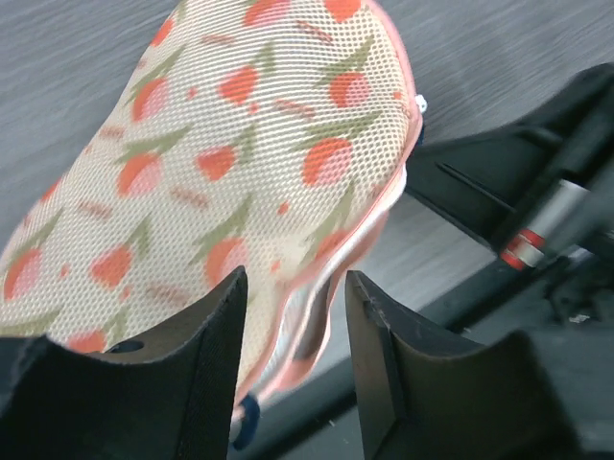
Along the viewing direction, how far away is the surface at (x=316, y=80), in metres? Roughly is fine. 0.21 metres.
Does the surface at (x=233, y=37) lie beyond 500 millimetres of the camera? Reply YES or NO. NO
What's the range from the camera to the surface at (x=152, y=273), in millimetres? The surface at (x=152, y=273) sits about 204 millimetres away.
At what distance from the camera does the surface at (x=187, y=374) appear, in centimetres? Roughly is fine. Roughly 7 centimetres.
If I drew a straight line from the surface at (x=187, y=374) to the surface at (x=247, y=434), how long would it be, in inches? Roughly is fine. 9 inches
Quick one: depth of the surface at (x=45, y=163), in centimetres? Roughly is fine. Somewhere near 24 centimetres.
